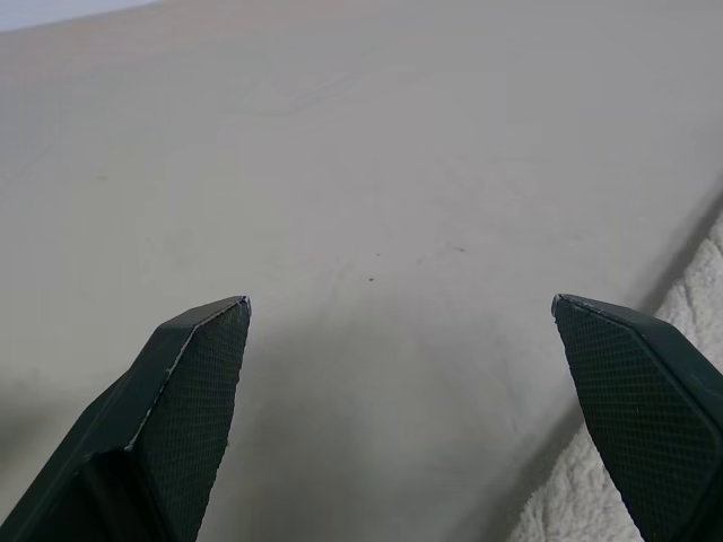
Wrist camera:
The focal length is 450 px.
Operator: The surface at (x=462, y=393) is how far from the surface at (x=382, y=518) (m)? Leave out the unit.
Robot: 0.047
Operator: How far from the camera would you say the surface at (x=382, y=518) is (m)? Leave out the unit.
Robot: 0.116
Operator: Does the surface at (x=336, y=340) lie beyond 0.3 meters of the camera?
Robot: No.
Operator: Say whether the surface at (x=646, y=474) sits closer to the lens than the surface at (x=449, y=291) does.
Robot: Yes.
Operator: Between the surface at (x=574, y=313) and the surface at (x=168, y=334), which is at greater depth?
Robot: surface at (x=574, y=313)
Operator: Give the depth of the surface at (x=462, y=393) relative to the camera. (Unit: m) Leave out the unit.
Robot: 0.144
